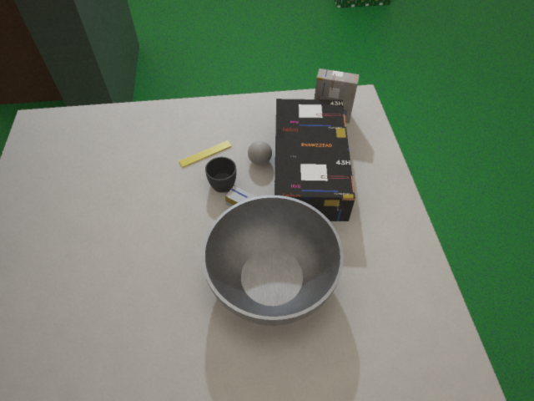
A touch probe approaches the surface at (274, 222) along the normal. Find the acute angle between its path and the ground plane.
36°

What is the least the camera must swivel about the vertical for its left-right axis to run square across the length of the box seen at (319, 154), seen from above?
1°

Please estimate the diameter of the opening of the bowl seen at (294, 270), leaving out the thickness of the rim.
6.4 in

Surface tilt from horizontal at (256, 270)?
0°

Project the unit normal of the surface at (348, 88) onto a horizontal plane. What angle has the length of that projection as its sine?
90°

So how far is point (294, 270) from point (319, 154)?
7.0 in

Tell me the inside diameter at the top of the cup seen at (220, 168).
1.7 in

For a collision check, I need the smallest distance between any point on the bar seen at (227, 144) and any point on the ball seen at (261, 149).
1.6 in

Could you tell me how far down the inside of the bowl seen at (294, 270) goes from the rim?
2.7 in

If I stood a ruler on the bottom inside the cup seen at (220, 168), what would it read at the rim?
1.2 in

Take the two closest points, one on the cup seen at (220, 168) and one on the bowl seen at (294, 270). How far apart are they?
2.9 in

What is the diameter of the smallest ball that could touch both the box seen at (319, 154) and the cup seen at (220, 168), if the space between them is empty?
2.3 in

